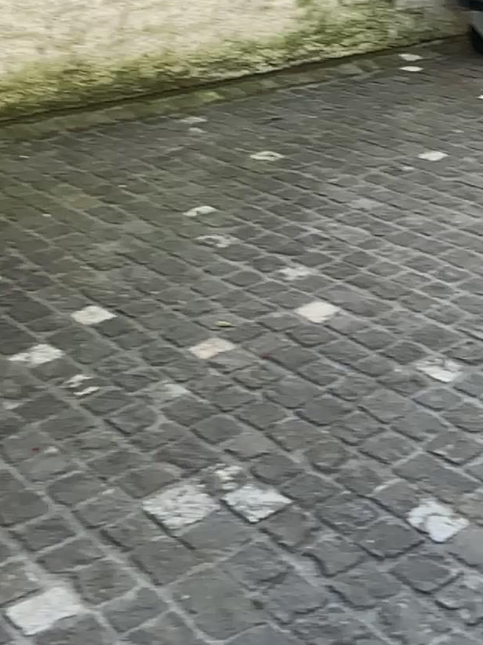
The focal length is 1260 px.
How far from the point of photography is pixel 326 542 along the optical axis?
228cm

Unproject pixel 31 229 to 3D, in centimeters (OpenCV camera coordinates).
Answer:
(-61, -27, 371)

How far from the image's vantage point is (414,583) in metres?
2.16

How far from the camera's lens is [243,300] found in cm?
321

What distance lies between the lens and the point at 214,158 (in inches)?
169

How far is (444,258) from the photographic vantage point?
11.2ft

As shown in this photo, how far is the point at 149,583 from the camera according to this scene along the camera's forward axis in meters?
2.20

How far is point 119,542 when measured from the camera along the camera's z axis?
2.31 metres

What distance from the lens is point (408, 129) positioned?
14.9 feet

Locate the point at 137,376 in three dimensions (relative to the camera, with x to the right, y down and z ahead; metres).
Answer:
(-0.23, 0.12, 2.87)

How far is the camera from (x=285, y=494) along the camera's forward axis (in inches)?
95.2
